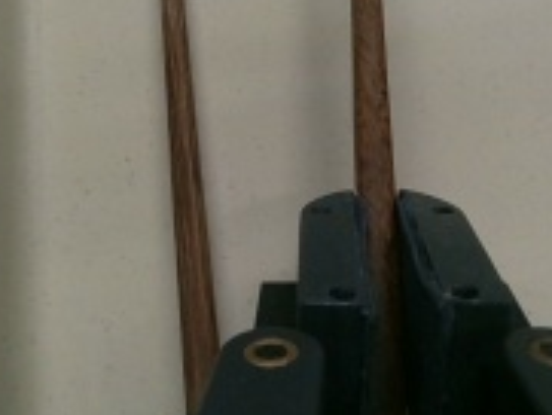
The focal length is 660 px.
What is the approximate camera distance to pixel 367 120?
0.392 feet

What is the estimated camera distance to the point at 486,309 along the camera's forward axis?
0.073 meters

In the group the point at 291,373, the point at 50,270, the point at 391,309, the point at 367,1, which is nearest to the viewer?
the point at 291,373

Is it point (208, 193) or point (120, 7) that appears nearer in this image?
point (208, 193)

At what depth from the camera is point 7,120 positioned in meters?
0.129

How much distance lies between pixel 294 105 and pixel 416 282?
62 mm

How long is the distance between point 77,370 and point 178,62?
65 millimetres

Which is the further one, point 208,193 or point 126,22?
point 126,22

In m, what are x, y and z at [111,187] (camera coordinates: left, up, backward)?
(0.031, 0.004, -0.126)

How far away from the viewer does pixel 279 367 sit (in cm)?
6.8

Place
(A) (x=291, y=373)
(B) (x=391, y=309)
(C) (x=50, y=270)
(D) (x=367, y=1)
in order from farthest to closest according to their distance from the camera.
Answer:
(D) (x=367, y=1)
(C) (x=50, y=270)
(B) (x=391, y=309)
(A) (x=291, y=373)

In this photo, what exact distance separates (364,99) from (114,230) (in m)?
0.053

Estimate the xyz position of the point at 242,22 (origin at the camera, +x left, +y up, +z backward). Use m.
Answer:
(0.007, 0.041, -0.147)

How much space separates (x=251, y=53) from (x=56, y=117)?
1.66 inches

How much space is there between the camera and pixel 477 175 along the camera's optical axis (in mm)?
127

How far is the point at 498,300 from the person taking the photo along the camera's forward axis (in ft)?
0.241

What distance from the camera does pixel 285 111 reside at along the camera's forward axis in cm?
13.5

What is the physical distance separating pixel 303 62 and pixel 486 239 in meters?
0.054

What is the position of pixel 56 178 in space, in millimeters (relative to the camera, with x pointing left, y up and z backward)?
(41, 5, -127)

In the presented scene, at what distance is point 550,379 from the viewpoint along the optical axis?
0.064 meters

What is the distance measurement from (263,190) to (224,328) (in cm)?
2.7

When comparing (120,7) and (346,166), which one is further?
(120,7)

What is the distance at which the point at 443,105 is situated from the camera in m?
0.135
